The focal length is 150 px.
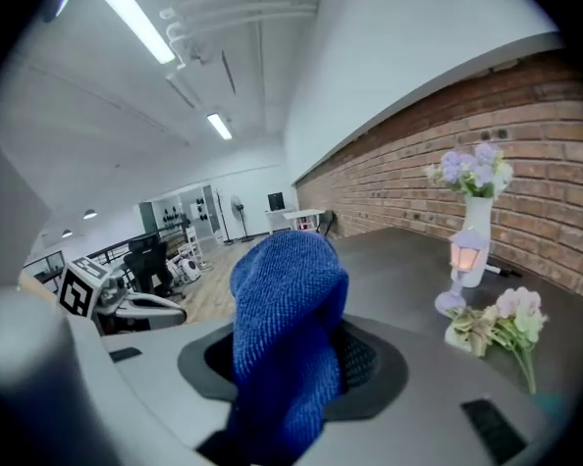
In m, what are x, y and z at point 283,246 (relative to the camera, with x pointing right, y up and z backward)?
(-0.005, -0.008, -0.089)

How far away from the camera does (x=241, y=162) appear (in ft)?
13.331

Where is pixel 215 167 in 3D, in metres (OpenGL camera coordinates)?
(-2.280, 1.991, -4.005)

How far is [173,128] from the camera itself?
8.489 ft

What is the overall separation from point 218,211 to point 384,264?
4690 millimetres

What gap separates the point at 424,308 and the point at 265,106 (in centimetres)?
382.9

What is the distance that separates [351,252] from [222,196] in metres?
4.483

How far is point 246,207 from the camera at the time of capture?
4387mm

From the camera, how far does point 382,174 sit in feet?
2.918

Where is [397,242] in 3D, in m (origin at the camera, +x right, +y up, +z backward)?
(0.500, -0.043, -0.615)

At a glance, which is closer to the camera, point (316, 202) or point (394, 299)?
point (394, 299)

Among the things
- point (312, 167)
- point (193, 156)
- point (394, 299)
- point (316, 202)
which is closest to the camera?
point (394, 299)

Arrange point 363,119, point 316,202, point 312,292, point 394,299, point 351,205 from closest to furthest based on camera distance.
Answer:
point 312,292 → point 394,299 → point 363,119 → point 351,205 → point 316,202

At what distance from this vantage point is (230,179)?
4142 millimetres

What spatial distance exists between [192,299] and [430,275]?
2378 mm

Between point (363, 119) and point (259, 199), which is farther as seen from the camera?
point (259, 199)

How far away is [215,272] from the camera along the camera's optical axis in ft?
8.258

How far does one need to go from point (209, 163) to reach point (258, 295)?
507.3 cm

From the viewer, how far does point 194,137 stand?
133.79 inches

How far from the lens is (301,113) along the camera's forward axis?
1.824 meters

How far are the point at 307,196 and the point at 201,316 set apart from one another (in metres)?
2.812

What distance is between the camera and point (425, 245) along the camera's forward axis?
0.515 meters

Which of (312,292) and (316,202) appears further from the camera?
(316,202)
